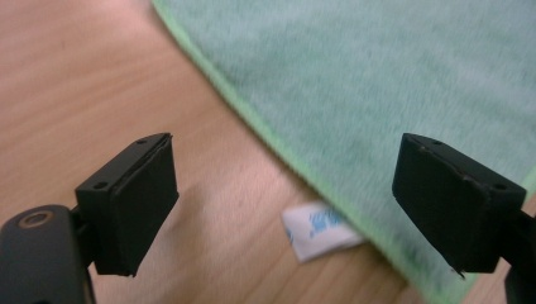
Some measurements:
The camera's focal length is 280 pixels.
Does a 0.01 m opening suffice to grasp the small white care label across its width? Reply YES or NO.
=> NO.
